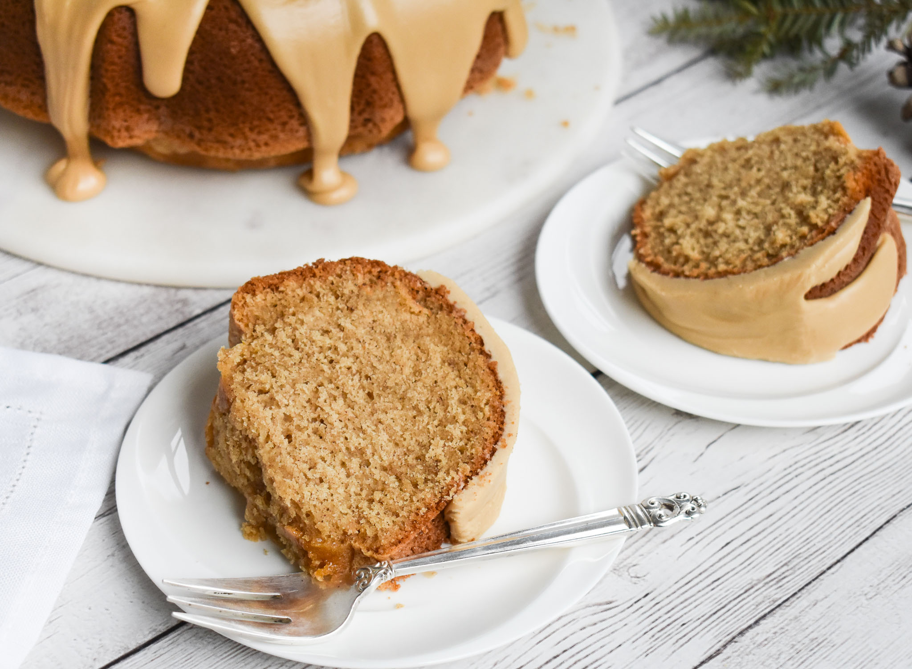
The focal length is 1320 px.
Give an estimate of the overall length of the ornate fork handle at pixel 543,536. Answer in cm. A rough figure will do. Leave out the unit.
11
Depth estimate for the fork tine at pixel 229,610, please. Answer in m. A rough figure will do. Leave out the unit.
0.39
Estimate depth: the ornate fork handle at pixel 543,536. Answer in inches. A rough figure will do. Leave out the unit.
16
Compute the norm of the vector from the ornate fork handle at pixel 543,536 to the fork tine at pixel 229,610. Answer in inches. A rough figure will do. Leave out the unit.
4
